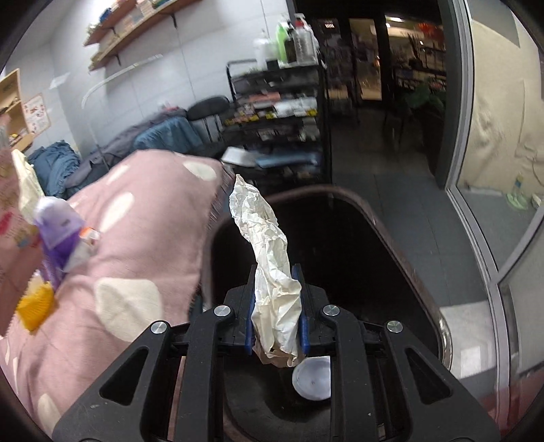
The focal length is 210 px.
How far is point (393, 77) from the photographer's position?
2.632 m

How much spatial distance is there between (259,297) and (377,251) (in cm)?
17.9

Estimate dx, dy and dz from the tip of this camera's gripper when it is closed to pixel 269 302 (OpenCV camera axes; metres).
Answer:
(-0.004, 0.001, -0.040)

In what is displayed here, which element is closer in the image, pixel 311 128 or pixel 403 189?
pixel 311 128

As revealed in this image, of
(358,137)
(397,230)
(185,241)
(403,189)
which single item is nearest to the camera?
(185,241)

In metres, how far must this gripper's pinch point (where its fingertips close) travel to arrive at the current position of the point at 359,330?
0.069

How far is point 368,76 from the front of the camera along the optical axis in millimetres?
2824

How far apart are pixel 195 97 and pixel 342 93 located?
2388 mm

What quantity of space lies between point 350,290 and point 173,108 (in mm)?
1443

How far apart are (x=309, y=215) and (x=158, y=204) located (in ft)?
0.704

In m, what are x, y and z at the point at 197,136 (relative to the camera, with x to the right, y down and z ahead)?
(-0.520, -0.554, 1.248)

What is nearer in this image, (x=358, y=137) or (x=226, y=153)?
(x=226, y=153)

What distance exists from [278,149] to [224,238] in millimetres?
606

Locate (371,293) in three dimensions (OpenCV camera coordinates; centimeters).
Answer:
(13.0, 10.1, 25.0)

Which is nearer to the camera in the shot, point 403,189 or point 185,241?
point 185,241

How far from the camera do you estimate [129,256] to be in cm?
17.8

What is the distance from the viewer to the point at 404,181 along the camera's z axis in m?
1.356

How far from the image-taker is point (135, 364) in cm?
4.7

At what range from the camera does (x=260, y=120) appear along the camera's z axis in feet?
1.992

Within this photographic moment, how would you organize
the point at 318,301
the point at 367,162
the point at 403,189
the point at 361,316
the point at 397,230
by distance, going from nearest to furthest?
the point at 318,301 < the point at 361,316 < the point at 397,230 < the point at 403,189 < the point at 367,162

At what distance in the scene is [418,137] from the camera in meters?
1.993

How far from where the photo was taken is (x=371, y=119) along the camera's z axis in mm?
2618

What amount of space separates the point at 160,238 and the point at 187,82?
4.565ft

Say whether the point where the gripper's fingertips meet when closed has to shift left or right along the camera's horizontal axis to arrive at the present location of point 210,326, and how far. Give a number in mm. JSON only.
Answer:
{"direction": "left", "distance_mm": 26}

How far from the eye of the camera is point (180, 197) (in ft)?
0.936

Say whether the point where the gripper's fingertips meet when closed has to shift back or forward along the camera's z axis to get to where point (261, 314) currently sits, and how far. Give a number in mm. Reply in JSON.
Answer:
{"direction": "back", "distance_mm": 43}

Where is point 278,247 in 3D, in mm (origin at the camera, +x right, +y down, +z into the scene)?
(1, 14, 106)
